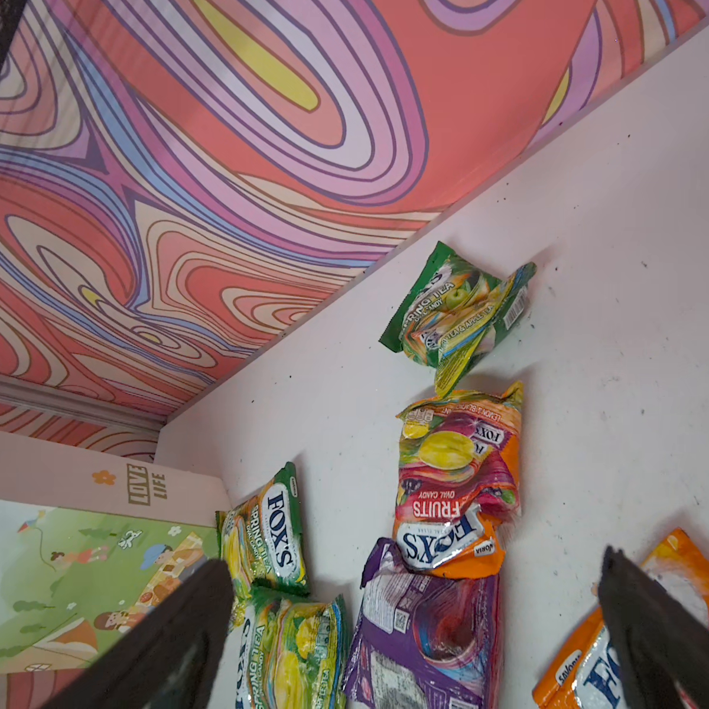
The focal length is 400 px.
If the arms must not cross, with one working from the image's left and the other from its right, which object goes to the left arm, the orange snack packet at (x=579, y=683) or the purple packet at (x=426, y=653)?
[1] the purple packet [2] the orange snack packet
1
In a horizontally mirrored copy of this shot, the purple packet at (x=426, y=653) sits on which side of the orange snack packet at (x=579, y=683), right or left?
[1] left [2] right
2
Should someone behind the camera, looking the same way, grab the green packet at (x=485, y=303) with their left or right hand if they want to reach across their body?
[1] left [2] right
1
After the wrist spins the camera 180 degrees about its viewing axis, where does the green packet at (x=485, y=303) appear, left or right?
[1] left [2] right
1
